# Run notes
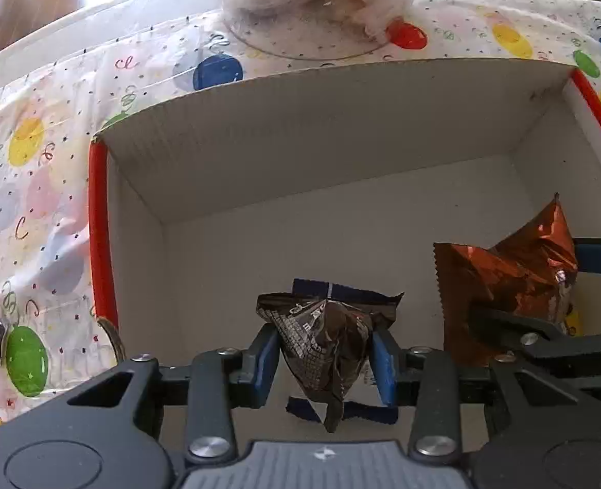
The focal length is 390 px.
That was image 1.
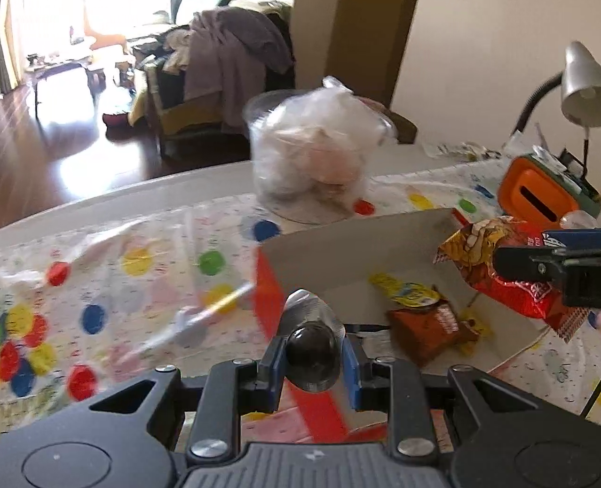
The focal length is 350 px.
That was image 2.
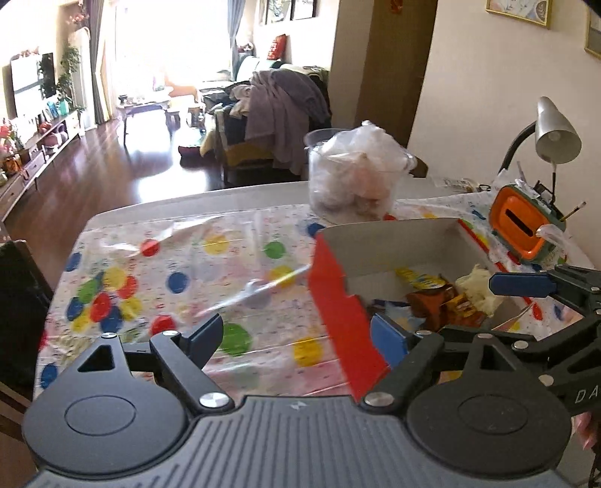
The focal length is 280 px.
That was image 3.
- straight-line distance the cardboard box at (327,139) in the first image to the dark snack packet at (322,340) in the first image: 0.122 metres.
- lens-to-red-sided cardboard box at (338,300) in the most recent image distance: 0.334 metres.
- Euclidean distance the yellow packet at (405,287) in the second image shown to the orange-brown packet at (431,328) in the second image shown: 0.070 metres.
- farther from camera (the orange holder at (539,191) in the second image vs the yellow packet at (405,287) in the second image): The orange holder.
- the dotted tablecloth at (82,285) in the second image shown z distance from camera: 0.415 metres.
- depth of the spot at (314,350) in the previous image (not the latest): 0.139 metres.
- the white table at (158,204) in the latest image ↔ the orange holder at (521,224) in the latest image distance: 0.865 metres.
